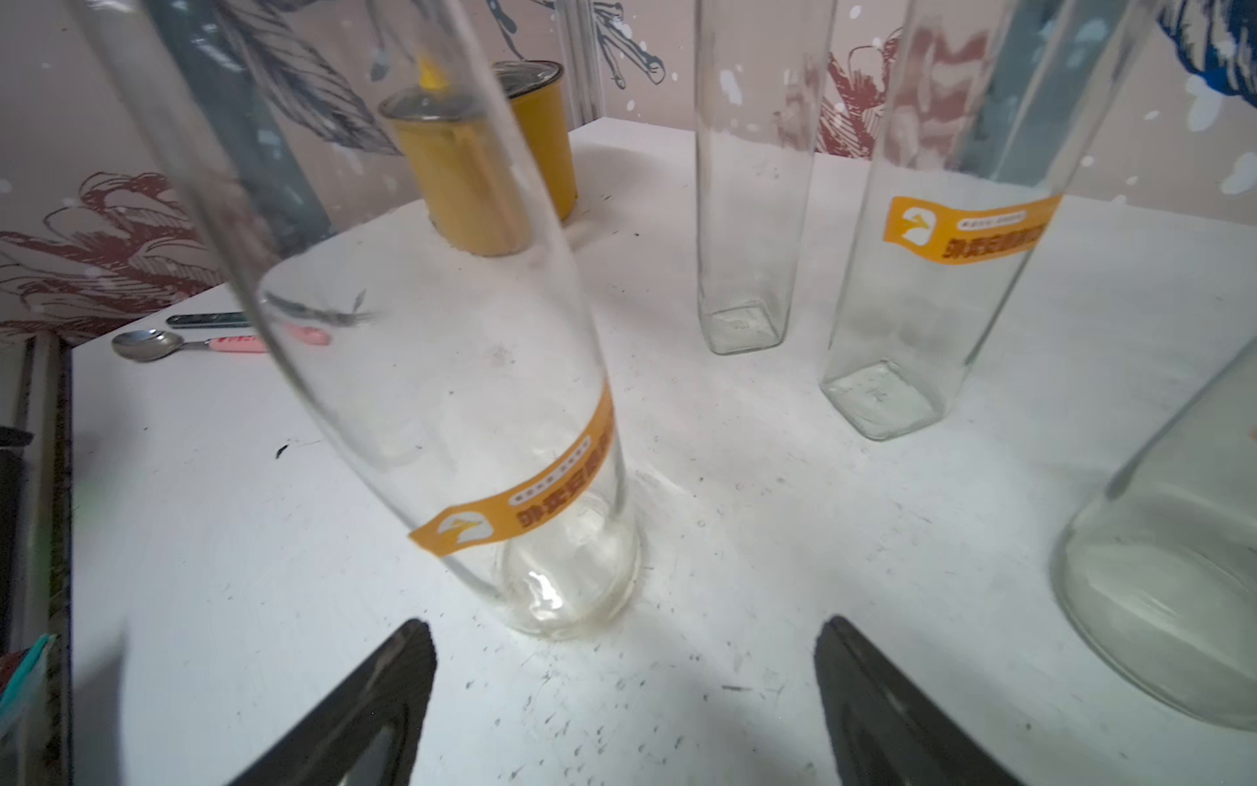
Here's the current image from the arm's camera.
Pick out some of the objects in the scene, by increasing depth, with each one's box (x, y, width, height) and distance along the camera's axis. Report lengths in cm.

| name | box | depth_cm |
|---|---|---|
| clear glass vase | [821, 0, 339, 440] | 14.0 |
| clear glass vase | [695, 0, 140, 354] | 20.0 |
| spoon with pink handle | [111, 329, 156, 33] | 38.9 |

